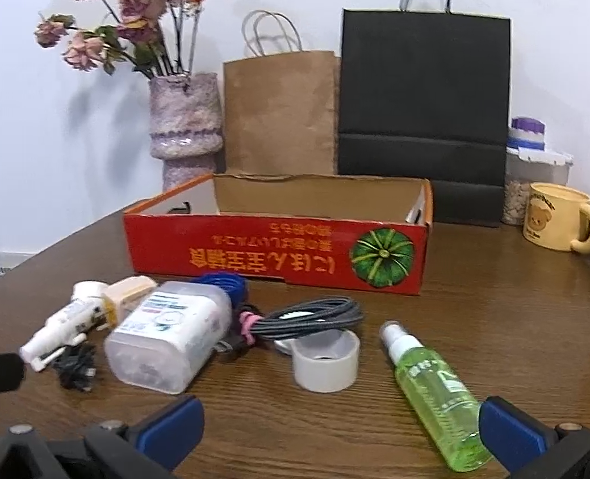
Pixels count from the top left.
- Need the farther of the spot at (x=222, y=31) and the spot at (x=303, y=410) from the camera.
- The spot at (x=222, y=31).
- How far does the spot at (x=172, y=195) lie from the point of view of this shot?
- 54.9 centimetres.
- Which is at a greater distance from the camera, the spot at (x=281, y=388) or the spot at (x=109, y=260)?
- The spot at (x=109, y=260).
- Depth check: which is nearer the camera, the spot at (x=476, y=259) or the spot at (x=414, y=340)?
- The spot at (x=414, y=340).
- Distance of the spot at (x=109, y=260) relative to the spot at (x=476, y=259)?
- 46.5 centimetres.
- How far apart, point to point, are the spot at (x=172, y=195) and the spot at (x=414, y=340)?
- 39.4 centimetres.
